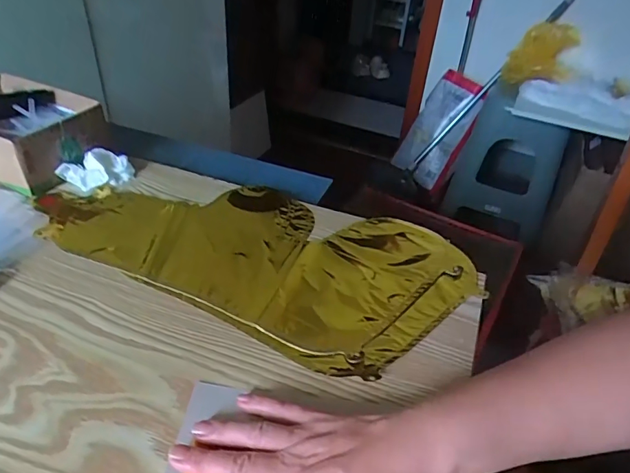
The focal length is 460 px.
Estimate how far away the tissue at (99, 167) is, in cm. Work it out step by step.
Edge pixels: (56, 175), (128, 161)
Physical size ≈ 8.8 cm
Size in pixels = √((128 − 56)² + (175 − 161)²) = 73 px
Distance from the camera = focal length × physical size / size in pixels = 460 × 8.8 / 73 = 55.5 cm
